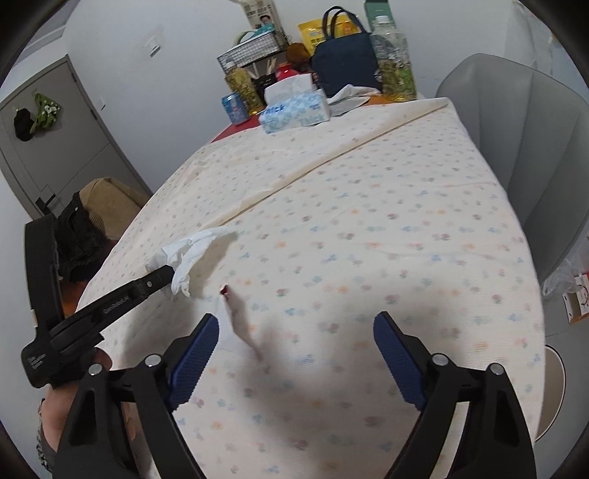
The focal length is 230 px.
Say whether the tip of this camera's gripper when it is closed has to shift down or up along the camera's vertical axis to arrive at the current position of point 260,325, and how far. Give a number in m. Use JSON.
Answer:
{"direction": "down", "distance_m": 0.023}

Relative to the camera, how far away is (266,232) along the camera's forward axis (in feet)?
0.809

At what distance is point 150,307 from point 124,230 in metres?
0.449

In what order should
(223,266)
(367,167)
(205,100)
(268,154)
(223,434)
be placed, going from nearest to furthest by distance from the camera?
(223,434) → (223,266) → (367,167) → (268,154) → (205,100)

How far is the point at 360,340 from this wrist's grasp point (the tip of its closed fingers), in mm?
53

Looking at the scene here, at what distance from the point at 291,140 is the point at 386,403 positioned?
393 mm

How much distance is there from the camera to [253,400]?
0.137 metres

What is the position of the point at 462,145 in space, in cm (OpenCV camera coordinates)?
(25.3, -16.2, 24.2)

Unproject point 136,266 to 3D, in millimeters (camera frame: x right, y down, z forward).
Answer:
(-261, 23, 307)

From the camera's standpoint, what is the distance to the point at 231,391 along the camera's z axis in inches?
5.74

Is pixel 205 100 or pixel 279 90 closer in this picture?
pixel 279 90

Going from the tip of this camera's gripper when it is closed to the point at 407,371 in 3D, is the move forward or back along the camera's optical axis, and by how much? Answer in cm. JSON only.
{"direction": "back", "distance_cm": 6.1}

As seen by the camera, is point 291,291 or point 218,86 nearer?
point 291,291

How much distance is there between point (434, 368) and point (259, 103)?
0.886 meters

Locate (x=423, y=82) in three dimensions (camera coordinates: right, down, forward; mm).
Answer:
(528, -694, 613)

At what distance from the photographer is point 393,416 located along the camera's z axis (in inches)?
4.04

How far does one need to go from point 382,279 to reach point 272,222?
138 millimetres

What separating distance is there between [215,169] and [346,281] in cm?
34.7

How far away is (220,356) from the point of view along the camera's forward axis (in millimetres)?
168

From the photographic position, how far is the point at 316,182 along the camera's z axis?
27.6cm

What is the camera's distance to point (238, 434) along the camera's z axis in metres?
0.121

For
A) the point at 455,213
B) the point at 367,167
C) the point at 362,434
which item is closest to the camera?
the point at 362,434

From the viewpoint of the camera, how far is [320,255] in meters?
0.202

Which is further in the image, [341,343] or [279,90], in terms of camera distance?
[279,90]

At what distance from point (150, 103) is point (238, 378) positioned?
59.56 inches

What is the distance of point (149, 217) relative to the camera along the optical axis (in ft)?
1.355

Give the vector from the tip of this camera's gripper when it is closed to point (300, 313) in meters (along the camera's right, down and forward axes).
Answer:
(0.003, 0.011, 0.043)
